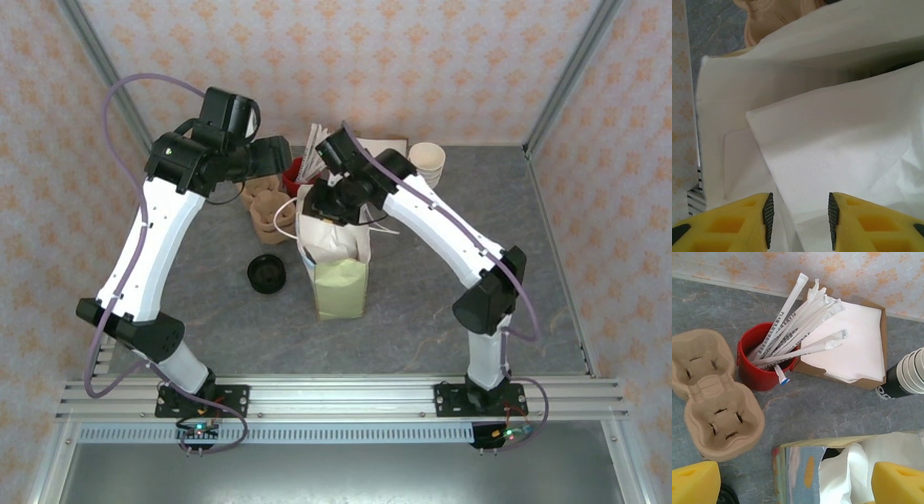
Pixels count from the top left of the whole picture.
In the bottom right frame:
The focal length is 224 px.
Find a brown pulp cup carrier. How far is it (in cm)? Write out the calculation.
Pixel: (710, 400)
Endpoints: (682, 333), (740, 454)
Span in the image = sqrt((740 - 682)**2 + (454 - 333)**2) = 134 px
True span ~ 21.8 cm
Depth = focal length * true span / span in the image = 224 * 21.8 / 134 = 36.4 cm
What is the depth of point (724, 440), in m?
0.35
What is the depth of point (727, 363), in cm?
37.0
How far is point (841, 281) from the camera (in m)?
0.55
